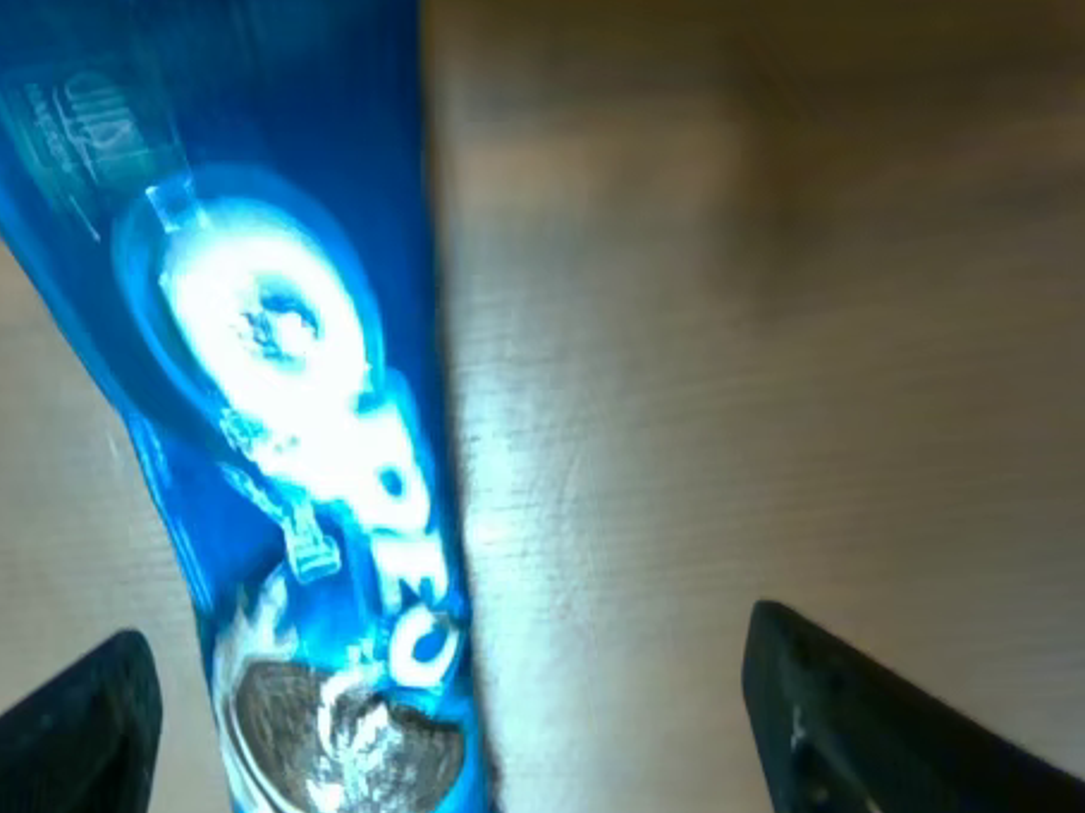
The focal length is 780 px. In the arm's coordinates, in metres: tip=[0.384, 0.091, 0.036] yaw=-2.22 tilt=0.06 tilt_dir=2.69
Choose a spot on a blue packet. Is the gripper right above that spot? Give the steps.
Blue packet: pixel (173, 108)
Going straight down, the gripper lands at: (425, 516)
Error right in the picture: about -0.031 m
Error up in the picture: about 0.063 m
Picture right, in the arm's axes = (cos(yaw), sin(yaw)) = (cos(-2.22), sin(-2.22)) = (-0.605, -0.797)
Picture up, in the arm's axes = (-sin(yaw), cos(yaw)) = (0.797, -0.605)
Move = error right * picture right + error up * picture up = -0.031 * (-0.605, -0.797) + 0.063 * (0.797, -0.605) = (0.069, -0.013) m
New position = tip + move = (0.384, 0.091) + (0.069, -0.013) = (0.453, 0.078) m
Distance to move = sqrt(0.069^2 + (-0.013)^2) = 0.070 m
Lined up (within 0.02 m)? 0.070 >= 0.02, so no
